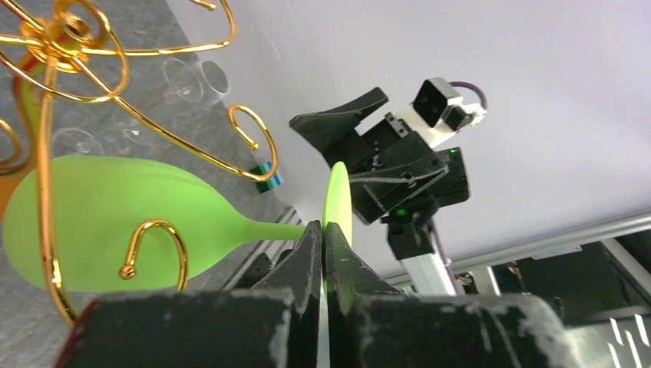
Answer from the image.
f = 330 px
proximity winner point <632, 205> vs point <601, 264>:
Point <632, 205>.
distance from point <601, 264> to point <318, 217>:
28.8 inches.
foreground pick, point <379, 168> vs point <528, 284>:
Point <379, 168>.
